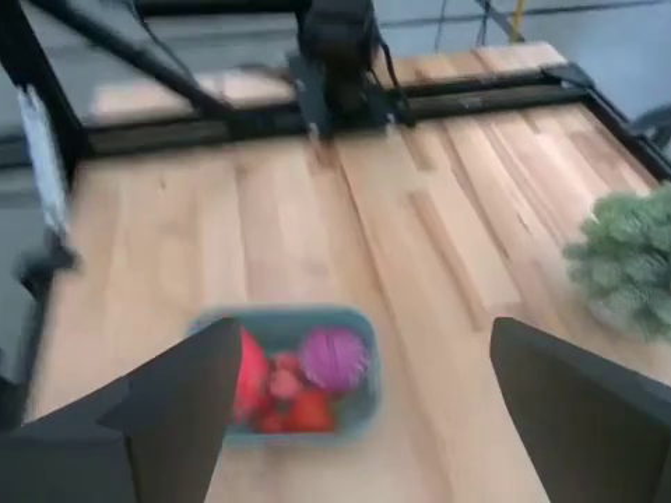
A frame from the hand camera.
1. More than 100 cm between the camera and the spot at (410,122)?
No
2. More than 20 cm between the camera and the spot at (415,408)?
Yes
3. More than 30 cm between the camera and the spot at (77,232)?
Yes
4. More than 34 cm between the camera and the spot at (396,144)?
Yes
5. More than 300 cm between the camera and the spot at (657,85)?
No
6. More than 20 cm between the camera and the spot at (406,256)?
Yes
